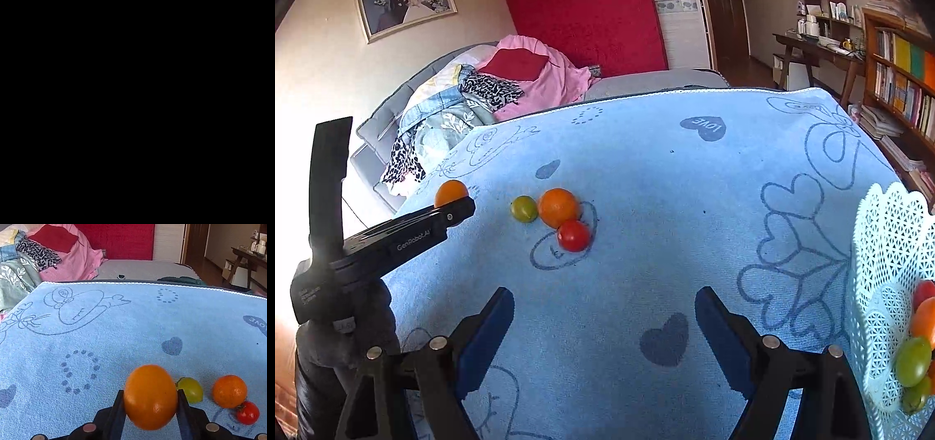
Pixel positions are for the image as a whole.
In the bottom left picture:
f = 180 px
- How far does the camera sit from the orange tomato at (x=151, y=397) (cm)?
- 9.5 cm
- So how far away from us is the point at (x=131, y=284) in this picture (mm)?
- 418 mm
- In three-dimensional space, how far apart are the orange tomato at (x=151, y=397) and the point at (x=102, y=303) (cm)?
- 25.7 cm
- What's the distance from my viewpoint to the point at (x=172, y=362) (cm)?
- 21.7 cm
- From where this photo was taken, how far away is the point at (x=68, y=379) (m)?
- 0.190 m
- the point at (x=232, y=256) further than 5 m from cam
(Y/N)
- N
